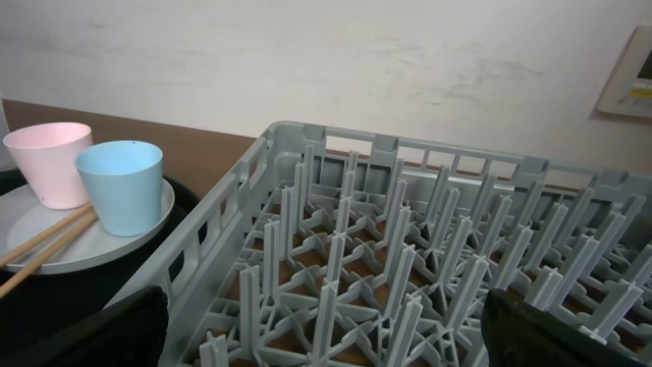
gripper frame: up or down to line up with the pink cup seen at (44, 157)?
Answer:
down
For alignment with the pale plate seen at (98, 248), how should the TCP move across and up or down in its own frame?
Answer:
left 9.2 inches, down 5.1 inches
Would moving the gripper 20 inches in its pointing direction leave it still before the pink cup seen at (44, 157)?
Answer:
no
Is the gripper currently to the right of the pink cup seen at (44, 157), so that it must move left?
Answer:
yes
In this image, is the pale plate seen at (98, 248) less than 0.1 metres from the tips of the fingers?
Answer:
no
